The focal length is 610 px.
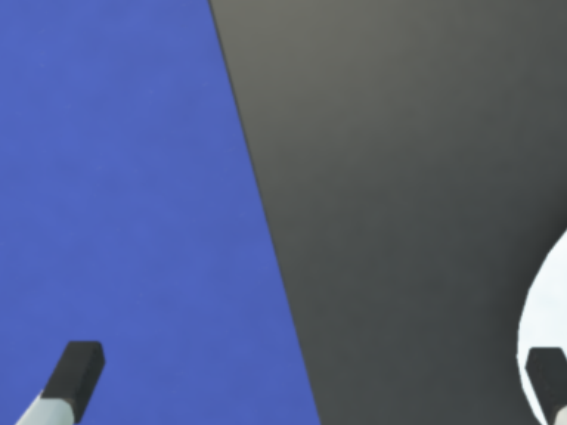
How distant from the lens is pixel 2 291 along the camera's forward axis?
47.25 inches

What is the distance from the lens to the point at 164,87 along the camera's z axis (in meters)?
0.941

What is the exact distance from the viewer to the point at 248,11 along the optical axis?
22.6 centimetres

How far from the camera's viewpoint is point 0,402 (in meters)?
1.362

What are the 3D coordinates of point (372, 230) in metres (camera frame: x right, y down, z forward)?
(0.039, 0.008, 0.264)

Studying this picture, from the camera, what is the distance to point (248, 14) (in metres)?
0.227

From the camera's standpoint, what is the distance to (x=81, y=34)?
3.017ft

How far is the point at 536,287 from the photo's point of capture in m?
0.242

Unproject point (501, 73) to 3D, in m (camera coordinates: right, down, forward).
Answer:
(0.081, -0.052, 0.222)

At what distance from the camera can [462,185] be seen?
24.7 cm

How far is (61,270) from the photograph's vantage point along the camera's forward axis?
1152 millimetres
